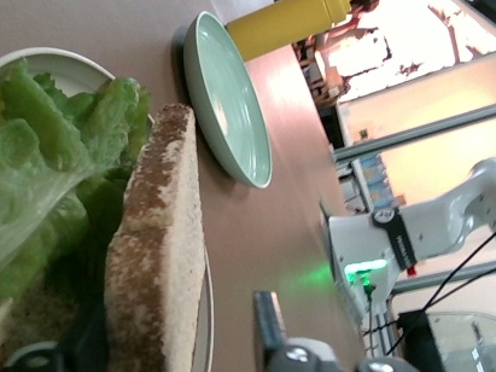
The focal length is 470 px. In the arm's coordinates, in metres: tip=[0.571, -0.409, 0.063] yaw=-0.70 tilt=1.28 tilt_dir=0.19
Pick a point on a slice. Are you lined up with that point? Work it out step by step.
Slice: pixel (156, 263)
Spot straight below the gripper: (183, 316)
Error right in the picture ~ -0.035 m
Error up in the picture ~ 0.001 m
Picture right, in the arm's axes = (cos(yaw), sin(yaw)) = (cos(-0.70), sin(-0.70)) = (0.765, -0.644)
Picture up, in the arm's axes = (-sin(yaw), cos(yaw)) = (0.644, 0.765)
Move = error right * picture right + error up * picture up = -0.035 * (0.765, -0.644) + 0.001 * (0.644, 0.765) = (-0.026, 0.023) m
Goal = tip + move = (0.571, -0.409) + (-0.026, 0.023) = (0.545, -0.386) m
Distance to move = sqrt((-0.026)**2 + 0.023**2) = 0.035 m
Lined up (within 0.02 m)? 0.035 >= 0.02, so no
